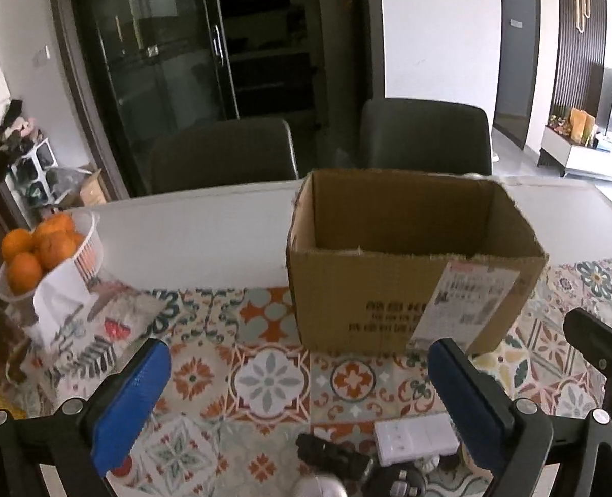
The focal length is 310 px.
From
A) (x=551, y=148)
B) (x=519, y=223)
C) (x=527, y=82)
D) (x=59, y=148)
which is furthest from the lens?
(x=527, y=82)

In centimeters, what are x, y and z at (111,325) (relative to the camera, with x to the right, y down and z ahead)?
(-24.7, 9.8, 33.3)

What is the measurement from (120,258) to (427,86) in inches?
55.55

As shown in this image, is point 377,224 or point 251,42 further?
point 251,42

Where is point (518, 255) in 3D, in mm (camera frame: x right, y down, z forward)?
(222, 7, 272)

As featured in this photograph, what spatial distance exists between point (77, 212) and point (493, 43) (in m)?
1.738

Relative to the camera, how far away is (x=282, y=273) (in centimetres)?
45.3

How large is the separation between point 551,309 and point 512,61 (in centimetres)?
372.5

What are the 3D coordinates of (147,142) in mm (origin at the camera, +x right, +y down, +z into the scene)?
(-899, -607, 1542)

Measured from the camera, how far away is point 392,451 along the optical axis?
0.226 meters

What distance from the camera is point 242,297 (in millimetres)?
425

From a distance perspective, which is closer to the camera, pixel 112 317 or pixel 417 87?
pixel 112 317

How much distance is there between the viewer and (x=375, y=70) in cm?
120.3

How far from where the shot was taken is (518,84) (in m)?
2.556

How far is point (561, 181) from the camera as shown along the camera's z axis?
60.2cm

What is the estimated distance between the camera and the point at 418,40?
3.605 feet

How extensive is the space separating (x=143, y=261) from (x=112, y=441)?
1.647ft

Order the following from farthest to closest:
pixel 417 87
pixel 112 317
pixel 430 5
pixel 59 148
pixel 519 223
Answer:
pixel 59 148, pixel 417 87, pixel 430 5, pixel 112 317, pixel 519 223

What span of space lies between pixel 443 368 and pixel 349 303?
184 millimetres

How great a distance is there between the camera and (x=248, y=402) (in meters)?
0.307

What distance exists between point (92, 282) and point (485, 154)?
94.0cm

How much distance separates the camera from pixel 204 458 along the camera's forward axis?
0.257m
